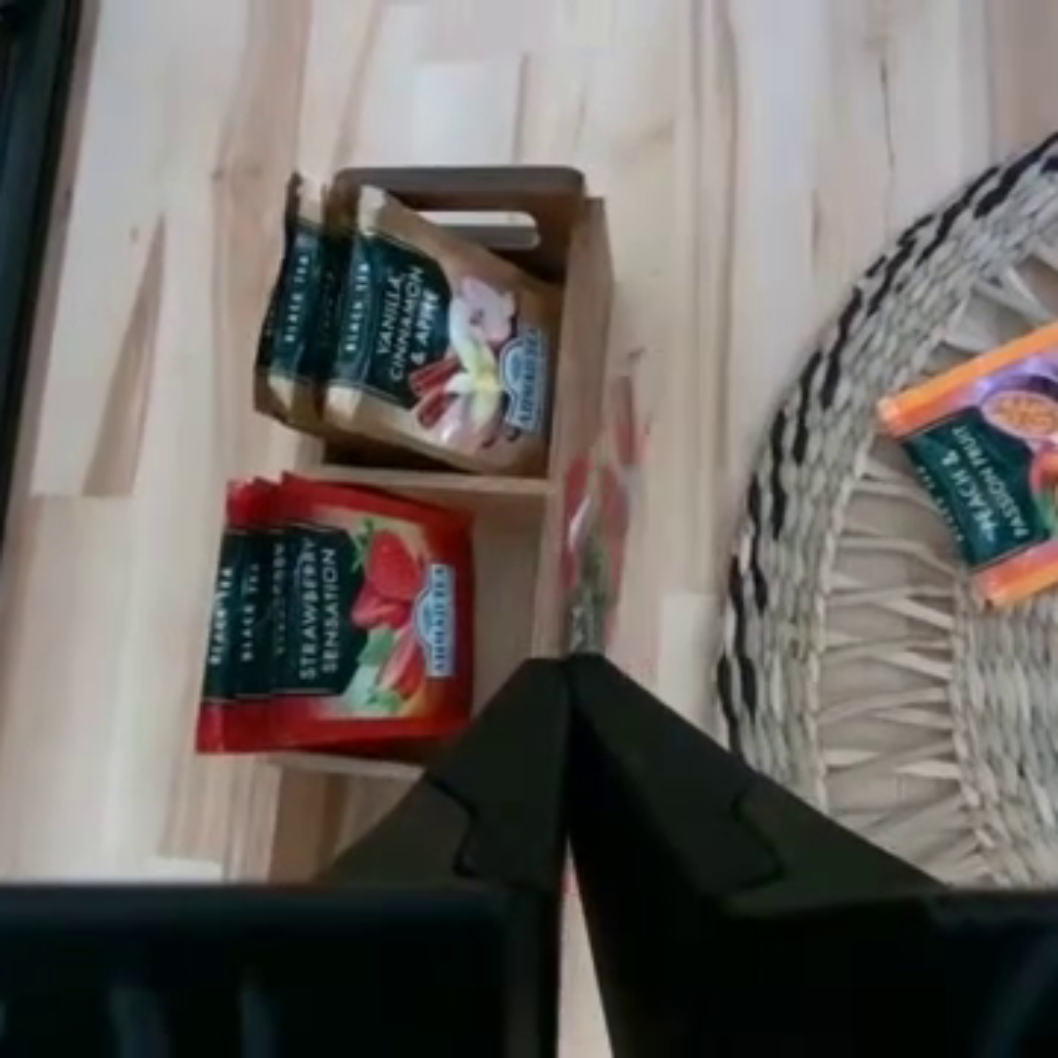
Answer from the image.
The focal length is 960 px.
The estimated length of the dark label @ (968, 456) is 4.2 cm.
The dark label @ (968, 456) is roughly 2.6 cm across.
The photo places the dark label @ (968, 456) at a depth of 27.0 cm.
